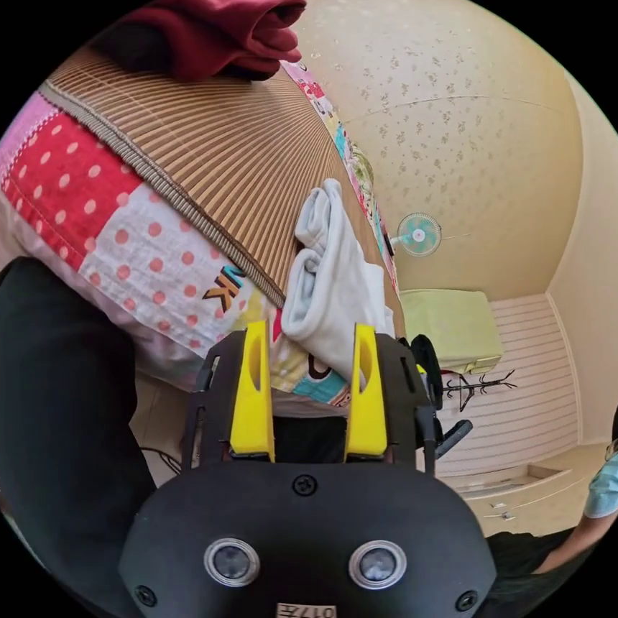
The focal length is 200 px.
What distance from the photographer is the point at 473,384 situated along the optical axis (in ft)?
5.916

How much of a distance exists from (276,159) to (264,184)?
0.265 ft

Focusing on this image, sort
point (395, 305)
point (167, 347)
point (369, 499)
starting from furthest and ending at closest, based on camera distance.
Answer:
point (395, 305)
point (167, 347)
point (369, 499)

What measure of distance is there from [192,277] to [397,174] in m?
1.822

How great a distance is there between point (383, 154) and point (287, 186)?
153.7 cm

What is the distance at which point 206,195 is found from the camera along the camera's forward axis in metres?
0.135

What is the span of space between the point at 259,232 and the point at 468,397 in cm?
273.7

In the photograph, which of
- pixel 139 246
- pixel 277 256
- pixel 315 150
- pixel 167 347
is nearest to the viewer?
pixel 139 246

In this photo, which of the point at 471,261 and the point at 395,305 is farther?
the point at 471,261

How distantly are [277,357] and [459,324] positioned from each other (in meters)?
2.554

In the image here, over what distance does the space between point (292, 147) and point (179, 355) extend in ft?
1.256

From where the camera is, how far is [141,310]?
0.113 meters

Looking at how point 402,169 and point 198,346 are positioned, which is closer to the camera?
point 198,346

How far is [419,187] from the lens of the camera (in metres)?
1.411

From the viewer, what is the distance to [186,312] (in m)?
0.135

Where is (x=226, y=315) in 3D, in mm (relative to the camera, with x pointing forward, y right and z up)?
(160, -69, -5)

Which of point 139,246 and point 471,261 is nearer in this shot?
point 139,246

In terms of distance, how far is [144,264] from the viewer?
4.16 inches

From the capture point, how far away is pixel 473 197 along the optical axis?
4.312 feet

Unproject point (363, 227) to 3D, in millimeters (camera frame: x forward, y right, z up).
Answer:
(835, 238, 360)

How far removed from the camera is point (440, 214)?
1.556 metres

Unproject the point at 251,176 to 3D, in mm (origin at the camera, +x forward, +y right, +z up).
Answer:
(193, -63, 146)

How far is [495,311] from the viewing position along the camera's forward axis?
2201 mm
